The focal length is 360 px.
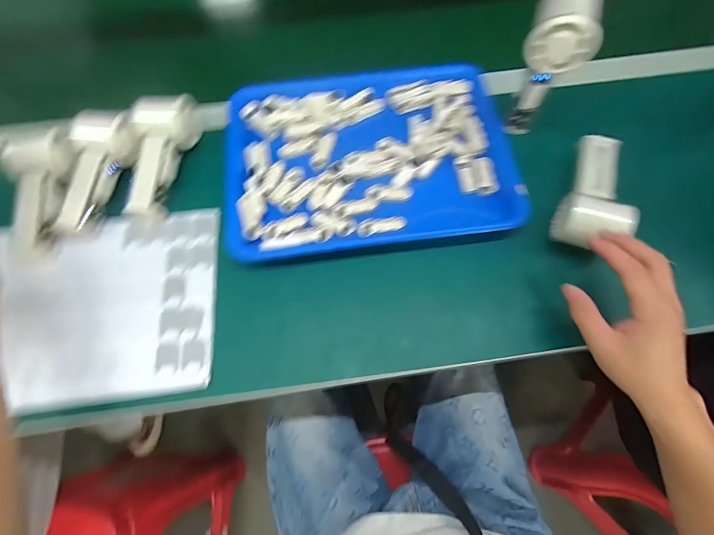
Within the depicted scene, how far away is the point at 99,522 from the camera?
537 mm

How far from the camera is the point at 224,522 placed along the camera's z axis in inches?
32.50

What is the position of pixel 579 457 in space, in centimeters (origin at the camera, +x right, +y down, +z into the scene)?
(51.4, 43.8, 83.4)

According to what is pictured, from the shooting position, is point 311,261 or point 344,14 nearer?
point 311,261

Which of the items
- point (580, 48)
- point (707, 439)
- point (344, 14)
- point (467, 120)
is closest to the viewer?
point (707, 439)

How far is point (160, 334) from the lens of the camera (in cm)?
37.9

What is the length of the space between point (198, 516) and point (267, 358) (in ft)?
2.631

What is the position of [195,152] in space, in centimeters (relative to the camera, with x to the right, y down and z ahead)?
(-21.1, -15.1, 47.2)

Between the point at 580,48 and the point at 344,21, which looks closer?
the point at 580,48

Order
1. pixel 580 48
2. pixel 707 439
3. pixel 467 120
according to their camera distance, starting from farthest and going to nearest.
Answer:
pixel 467 120
pixel 580 48
pixel 707 439

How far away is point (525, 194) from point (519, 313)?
0.134 metres

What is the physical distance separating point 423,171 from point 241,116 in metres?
0.246

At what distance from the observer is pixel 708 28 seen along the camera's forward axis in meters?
1.194

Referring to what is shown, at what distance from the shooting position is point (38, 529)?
1.634 feet

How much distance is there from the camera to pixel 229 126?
45.0 centimetres

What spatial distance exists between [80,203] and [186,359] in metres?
0.221

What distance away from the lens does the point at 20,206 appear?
39.8 cm

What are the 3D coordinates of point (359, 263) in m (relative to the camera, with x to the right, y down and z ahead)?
(0.002, -0.004, 0.388)

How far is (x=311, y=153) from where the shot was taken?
0.456m

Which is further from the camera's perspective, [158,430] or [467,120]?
[158,430]

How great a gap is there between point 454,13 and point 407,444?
0.782 meters

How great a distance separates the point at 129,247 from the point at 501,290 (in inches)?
16.68

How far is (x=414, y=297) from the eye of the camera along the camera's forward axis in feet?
1.253
